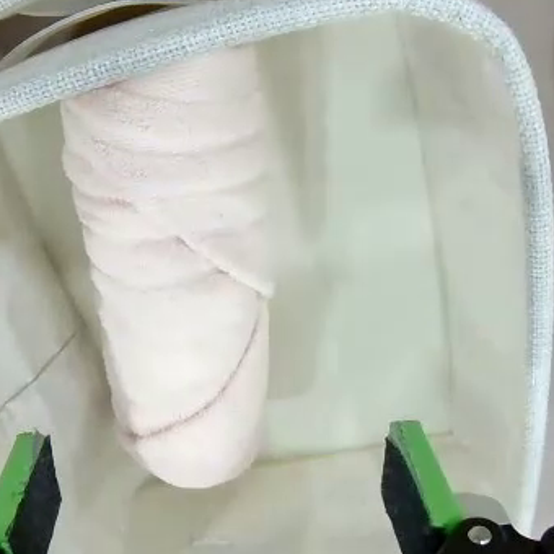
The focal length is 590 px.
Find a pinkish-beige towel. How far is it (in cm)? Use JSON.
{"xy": [171, 318], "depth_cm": 23.5}
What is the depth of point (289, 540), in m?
0.311
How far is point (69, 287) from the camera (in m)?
0.305
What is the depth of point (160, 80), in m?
0.188
